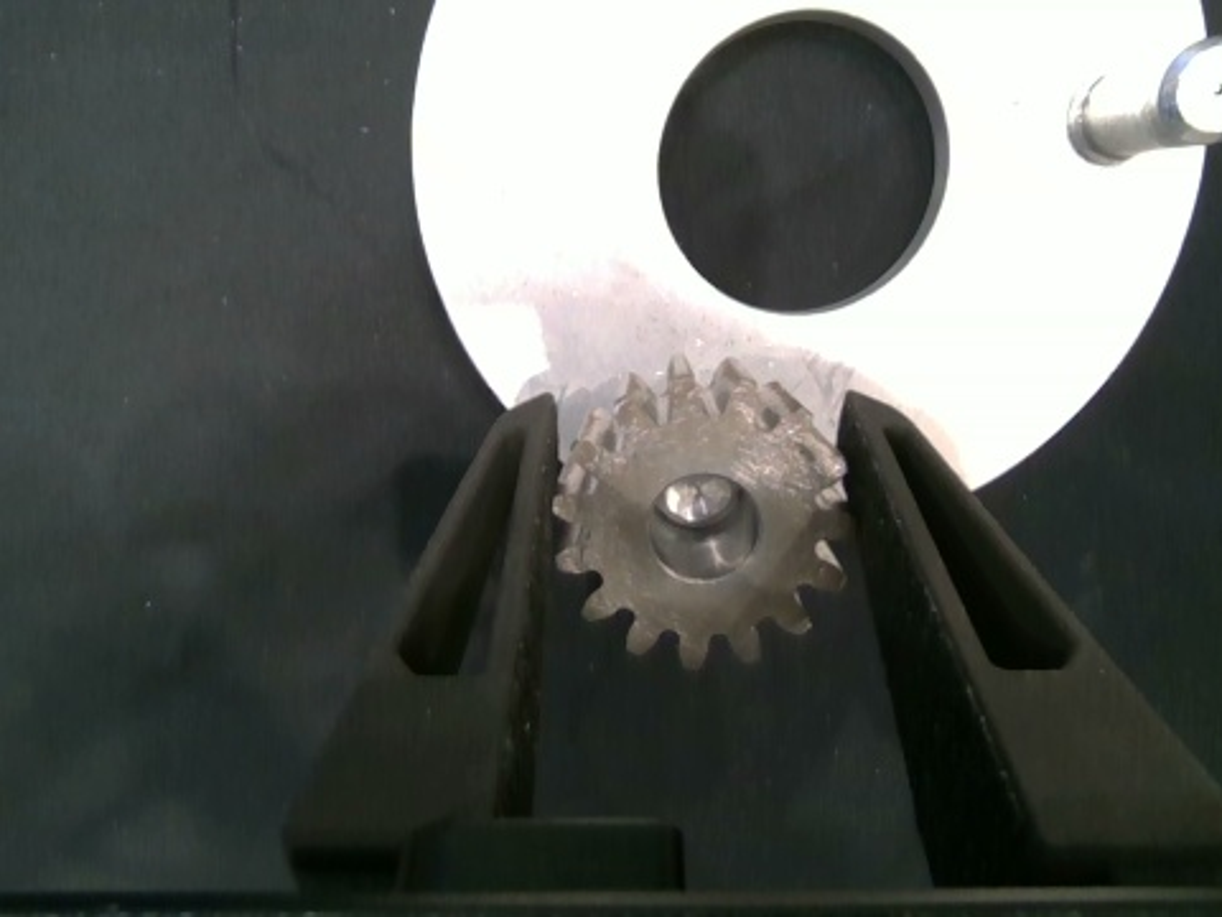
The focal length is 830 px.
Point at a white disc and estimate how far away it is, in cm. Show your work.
Position in the image: (983, 340)
Endpoints: (426, 243), (1179, 243)
Span in the image = 1179 - 426 = 753 px
Actual span ≈ 13.4 cm
Depth = focal length · actual span / span in the image = 830 · 13.4 / 753 = 14.8 cm
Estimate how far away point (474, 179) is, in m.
0.146
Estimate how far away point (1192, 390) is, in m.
0.158
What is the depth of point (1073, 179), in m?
0.142
